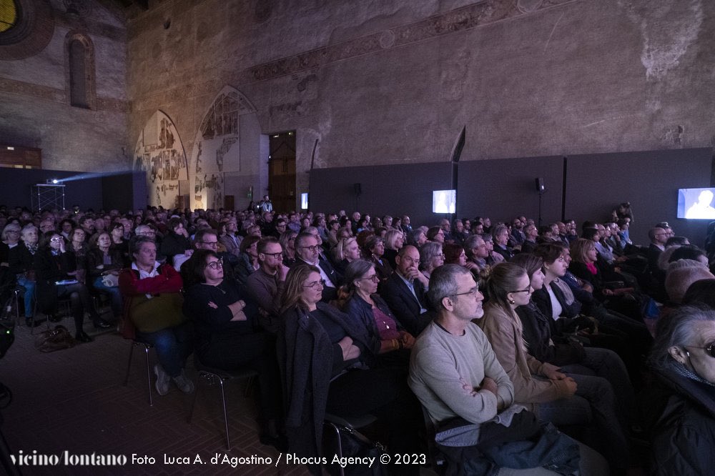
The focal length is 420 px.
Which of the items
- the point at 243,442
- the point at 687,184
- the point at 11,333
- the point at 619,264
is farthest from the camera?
the point at 687,184

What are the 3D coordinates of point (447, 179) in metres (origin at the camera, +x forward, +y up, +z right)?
(13.81, 1.91, 2.94)

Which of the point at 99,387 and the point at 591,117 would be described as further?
the point at 591,117

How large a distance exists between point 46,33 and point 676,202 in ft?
88.3

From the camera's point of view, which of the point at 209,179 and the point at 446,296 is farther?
the point at 209,179

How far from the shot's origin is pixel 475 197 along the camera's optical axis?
13.5 meters

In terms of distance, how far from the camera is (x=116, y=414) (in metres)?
3.28

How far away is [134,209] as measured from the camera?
2016 cm

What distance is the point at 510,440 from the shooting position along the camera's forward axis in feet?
6.44

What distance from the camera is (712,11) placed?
390 inches

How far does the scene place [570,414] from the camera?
249 cm

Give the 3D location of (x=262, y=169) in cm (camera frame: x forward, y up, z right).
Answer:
(1872, 306, -420)

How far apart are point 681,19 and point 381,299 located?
38.4 ft

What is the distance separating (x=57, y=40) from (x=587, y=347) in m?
26.8

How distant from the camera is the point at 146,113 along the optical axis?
77.0ft

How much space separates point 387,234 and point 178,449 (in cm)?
377

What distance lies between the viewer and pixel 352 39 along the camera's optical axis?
15.8m

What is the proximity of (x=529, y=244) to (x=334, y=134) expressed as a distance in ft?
37.0

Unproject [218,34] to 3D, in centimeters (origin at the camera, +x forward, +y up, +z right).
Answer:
(2002, 965, -659)

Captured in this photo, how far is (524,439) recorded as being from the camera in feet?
6.58

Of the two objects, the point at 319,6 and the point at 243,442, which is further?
the point at 319,6

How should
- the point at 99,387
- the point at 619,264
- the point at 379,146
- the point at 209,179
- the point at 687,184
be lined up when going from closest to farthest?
1. the point at 99,387
2. the point at 619,264
3. the point at 687,184
4. the point at 379,146
5. the point at 209,179

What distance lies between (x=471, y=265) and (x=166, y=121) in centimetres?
2231
